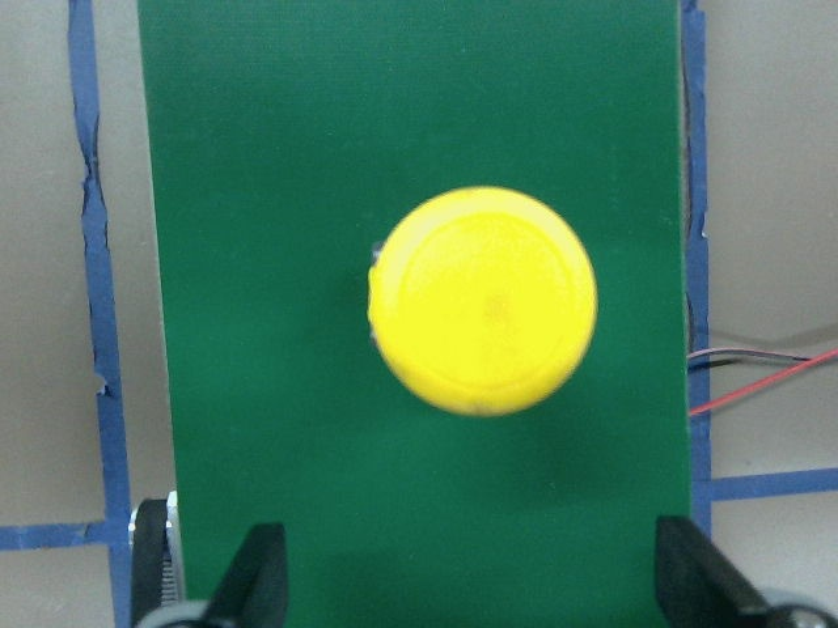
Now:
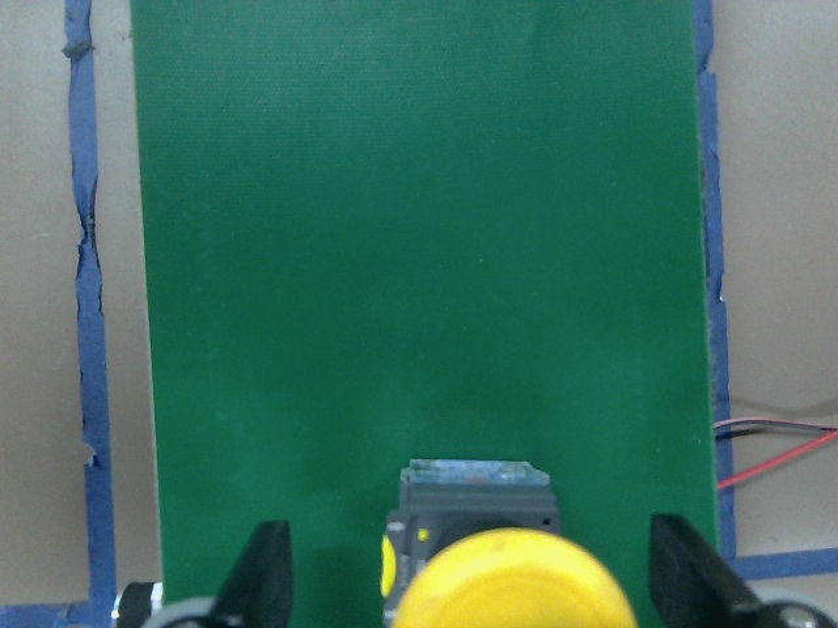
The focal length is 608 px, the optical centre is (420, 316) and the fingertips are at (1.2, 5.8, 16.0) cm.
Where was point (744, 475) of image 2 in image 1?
[720, 401]
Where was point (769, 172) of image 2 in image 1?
[754, 110]
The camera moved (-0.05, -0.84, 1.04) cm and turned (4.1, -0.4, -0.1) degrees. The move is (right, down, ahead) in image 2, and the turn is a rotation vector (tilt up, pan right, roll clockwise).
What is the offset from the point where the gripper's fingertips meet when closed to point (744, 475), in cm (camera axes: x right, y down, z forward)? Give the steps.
Same point in image 1: (720, 401)
Lens distortion: small
Without the rotation = (720, 401) rotated by (-4.1, 0.4, 0.1) degrees = (729, 447)
Parallax in y = 447 − 475 = -28 px
Pixels from centre = 447 − 316 = 131 px
Depth = (focal length × move down − pixels from centre × move ahead) / parallax = (608 × (-0.84) − 131 × 1.04) / (-28) = (-510.72 − 136.24) / (-28) = -646.96 / (-28) = 23.1 cm
Right of the camera = (x − centre x) × depth / focal length = (744 − 420) × 23.1 / 608 = 12.3 cm
Down from the camera = (y − centre y) × depth / focal length = (475 − 316) × 23.1 / 608 = 6.0 cm
Offset = (right, down, depth) − fingertips = (12.3, 6.0, 23.1) − (1.2, 5.8, 16.0) = (11.1, 0.2, 7.1) cm
Would closing now pinch that exact spot? no
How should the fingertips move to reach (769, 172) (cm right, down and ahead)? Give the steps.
Same point in image 1: (754, 110)
Lens distortion: small
Without the rotation = (754, 110) rotated by (-4.1, 0.4, 0.1) degrees = (753, 157)
Parallax in x = 753 − 769 = -16 px
Pixels from centre = 753 − 420 = 333 px
Depth = (focal length × move right − pixels from centre × move ahead) / parallax = (608 × (-0.05) − 333 × 1.04) / (-16) = (-30.4 − 346.32) / (-16) = -376.72 / (-16) = 23.5 cm
Right of the camera = (x − centre x) × depth / focal length = (769 − 420) × 23.5 / 608 = 13.5 cm
Down from the camera = (y − centre y) × depth / focal length = (172 − 316) × 23.5 / 608 = -5.6 cm
Offset = (right, down, depth) − fingertips = (13.5, -5.6, 23.5) − (1.2, 5.8, 16.0) = (12.3, -11.4, 7.5) cm
Would closing now pinch that exact spot? no
